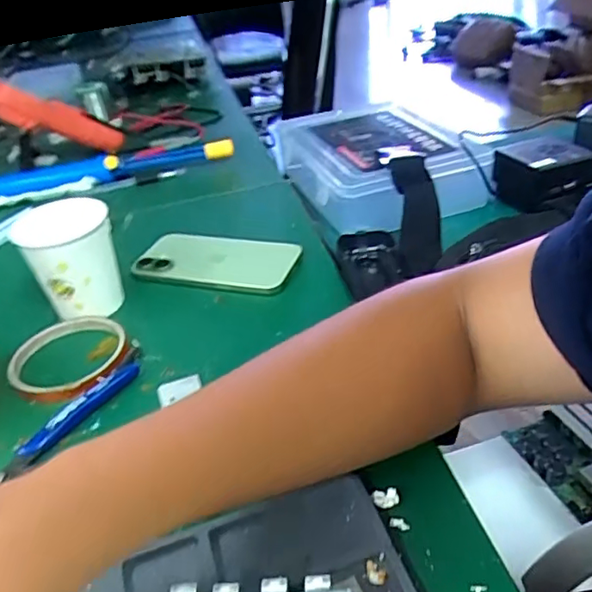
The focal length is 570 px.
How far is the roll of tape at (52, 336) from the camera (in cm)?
42.7
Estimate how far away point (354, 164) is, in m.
0.598
